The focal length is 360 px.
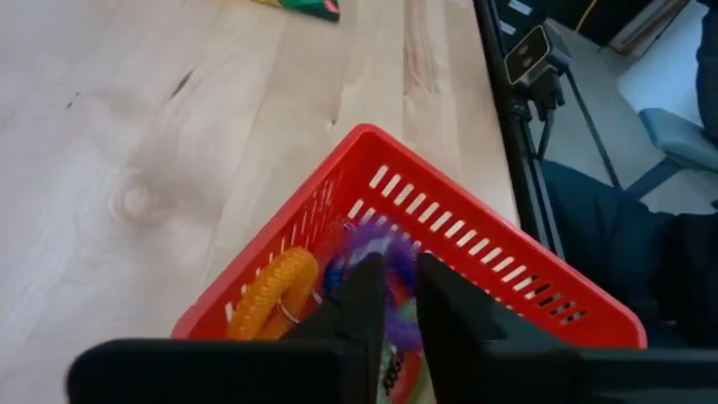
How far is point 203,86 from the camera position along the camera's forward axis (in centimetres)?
20.8

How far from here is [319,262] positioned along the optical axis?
0.178 meters

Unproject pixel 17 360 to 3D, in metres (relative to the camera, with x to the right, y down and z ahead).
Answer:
(-0.115, 0.052, 0.120)

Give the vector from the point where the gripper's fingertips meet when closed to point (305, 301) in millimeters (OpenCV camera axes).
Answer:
(-35, 23, 50)

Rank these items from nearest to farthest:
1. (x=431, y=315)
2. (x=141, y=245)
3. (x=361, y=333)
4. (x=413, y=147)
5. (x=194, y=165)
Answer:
(x=361, y=333) → (x=431, y=315) → (x=141, y=245) → (x=194, y=165) → (x=413, y=147)

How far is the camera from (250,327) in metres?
0.125

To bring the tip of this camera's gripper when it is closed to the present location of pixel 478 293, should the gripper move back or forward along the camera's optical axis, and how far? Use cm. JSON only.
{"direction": "back", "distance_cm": 3.2}

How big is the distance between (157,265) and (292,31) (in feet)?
0.642

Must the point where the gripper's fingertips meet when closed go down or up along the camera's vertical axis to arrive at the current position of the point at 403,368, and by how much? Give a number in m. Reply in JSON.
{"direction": "down", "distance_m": 0.057}

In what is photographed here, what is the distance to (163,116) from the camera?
0.188m

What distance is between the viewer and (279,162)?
204 mm

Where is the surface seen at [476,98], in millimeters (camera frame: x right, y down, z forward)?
(103, -97, 326)

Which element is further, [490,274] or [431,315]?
[490,274]

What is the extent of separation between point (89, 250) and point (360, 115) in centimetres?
17.3

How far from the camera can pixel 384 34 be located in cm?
31.8

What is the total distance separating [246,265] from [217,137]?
0.105 metres

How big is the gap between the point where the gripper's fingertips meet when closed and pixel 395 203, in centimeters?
8.5

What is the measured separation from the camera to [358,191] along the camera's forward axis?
0.194 m

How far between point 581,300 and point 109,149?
242 mm

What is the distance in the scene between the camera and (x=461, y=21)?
1.296 feet

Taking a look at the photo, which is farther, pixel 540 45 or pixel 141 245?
pixel 540 45

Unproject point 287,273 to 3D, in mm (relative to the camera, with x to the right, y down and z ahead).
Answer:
(-29, 26, 141)

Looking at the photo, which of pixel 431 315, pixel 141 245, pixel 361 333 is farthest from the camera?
pixel 141 245

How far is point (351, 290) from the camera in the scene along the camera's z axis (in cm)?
7.9

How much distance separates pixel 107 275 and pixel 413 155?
139 mm

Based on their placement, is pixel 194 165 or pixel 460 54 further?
pixel 460 54

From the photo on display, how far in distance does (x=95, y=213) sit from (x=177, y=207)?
3.1cm
